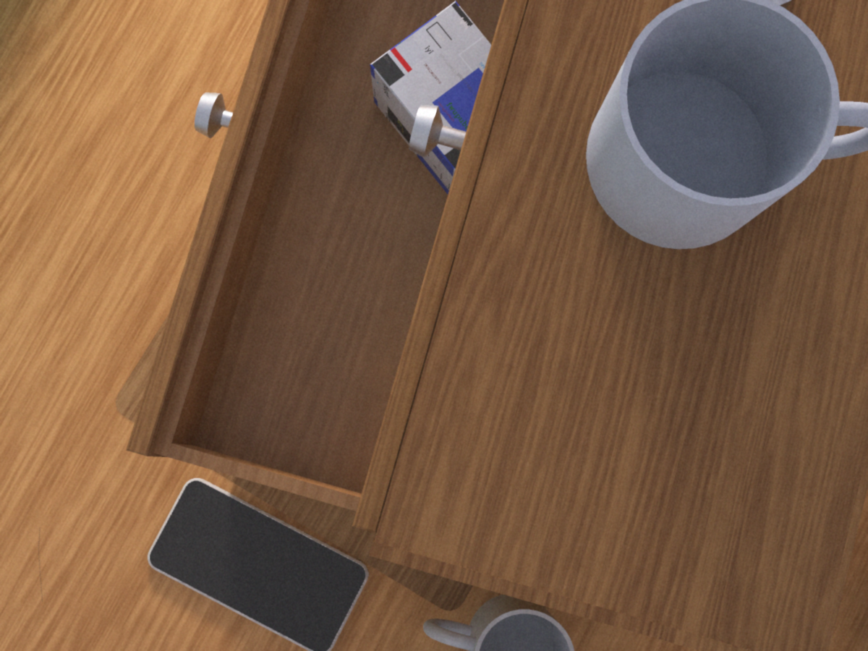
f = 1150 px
[request] I need to know if the phone at (258,566) is closer than 1400 mm to the camera. Return a boolean.
[reply] True
[request] What is the depth value of the mug at (716,121) (mm)? Roughly is fine. Use a full sentence.
[reply] The mug at (716,121) appears at a camera distance of 552 mm.
[request] depth from camera for pixel (83,471)
Use mm. Roughly is fine. Tell me briefly.
[reply] Measured from the camera, pixel (83,471) is 901 mm away.
[request] How far is it from pixel (16,427) over to the mug at (716,121) (mm)? Roughly is fine. Tell me briefly.
[reply] From pixel (16,427) to the mug at (716,121) it is 609 mm.
[request] quick q: pixel (446,626) under 2000 mm from the cam? Return a boolean.
[reply] True
[request] Say the depth of pixel (160,336). Use mm. Roughly is fine. Tell me briefly.
[reply] Judging by eye, pixel (160,336) is 914 mm from the camera.
[request] Give me the depth of pixel (145,135). Use mm. Roughly is fine. Tell me briefly.
[reply] The distance from the camera to pixel (145,135) is 935 mm.
[request] Work out how far pixel (333,605) is from the camera's viewpoint. Use mm. Roughly is fine. Tell me briefly.
[reply] The range from the camera to pixel (333,605) is 883 mm.
